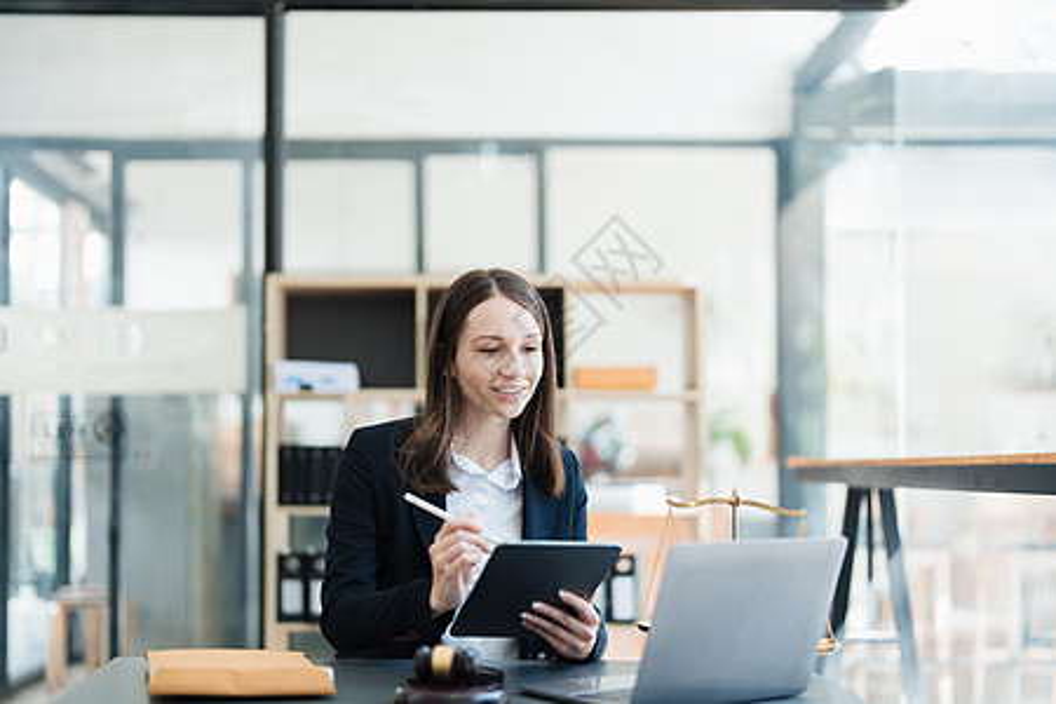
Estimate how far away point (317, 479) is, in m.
4.070
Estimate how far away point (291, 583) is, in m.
4.055
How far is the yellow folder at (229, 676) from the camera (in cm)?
151.8
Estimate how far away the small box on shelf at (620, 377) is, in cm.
410.2
